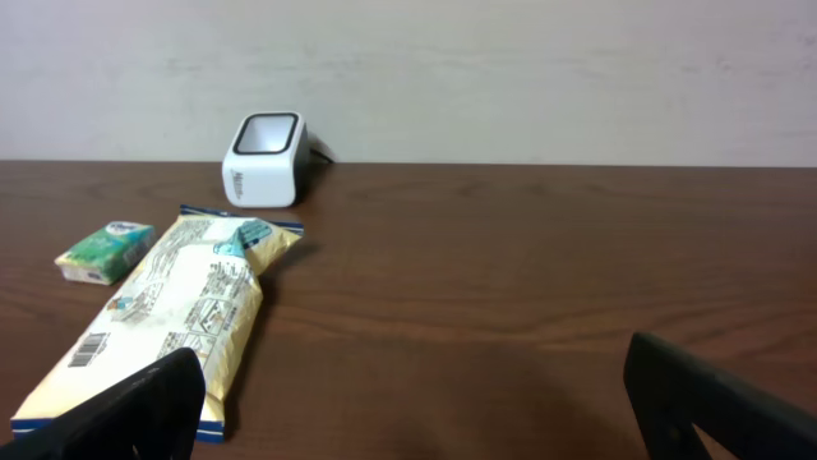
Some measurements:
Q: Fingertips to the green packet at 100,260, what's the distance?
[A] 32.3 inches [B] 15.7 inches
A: B
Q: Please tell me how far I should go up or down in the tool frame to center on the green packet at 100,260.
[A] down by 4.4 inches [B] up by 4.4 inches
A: A
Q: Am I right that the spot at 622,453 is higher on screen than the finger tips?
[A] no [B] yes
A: A
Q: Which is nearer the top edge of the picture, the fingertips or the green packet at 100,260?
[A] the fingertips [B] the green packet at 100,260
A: B
